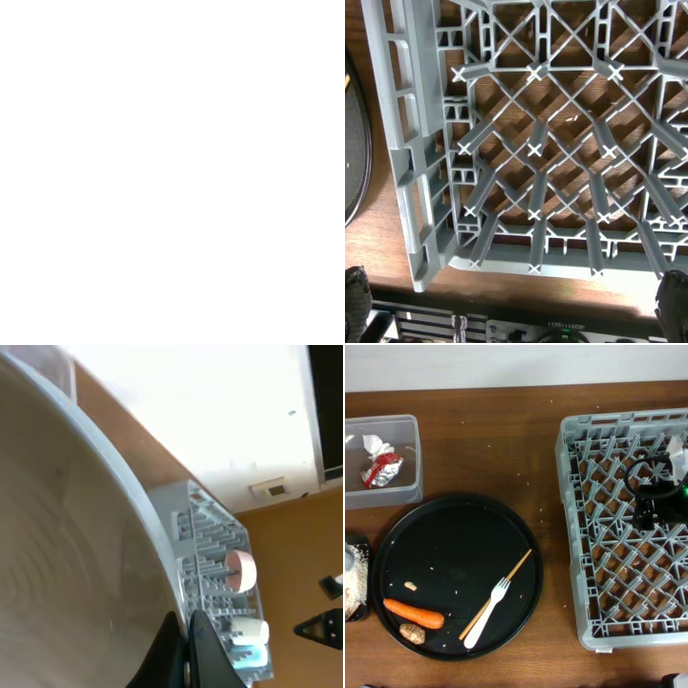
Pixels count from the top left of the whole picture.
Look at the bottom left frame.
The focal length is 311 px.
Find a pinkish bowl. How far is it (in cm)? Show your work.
Location: (241, 569)
Edges: (241, 551), (241, 592)
Span in pixels = 592 - 551 = 41 px
Physical span ≈ 10.4 cm
Depth = focal length · physical span / span in pixels = 311 · 10.4 / 41 = 78.9 cm
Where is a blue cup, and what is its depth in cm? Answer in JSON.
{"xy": [253, 653], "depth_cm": 81.5}
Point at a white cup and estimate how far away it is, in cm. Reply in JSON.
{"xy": [251, 629], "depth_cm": 79.5}
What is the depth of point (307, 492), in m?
1.15
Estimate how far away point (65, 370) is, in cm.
36.1
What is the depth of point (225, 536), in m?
0.87
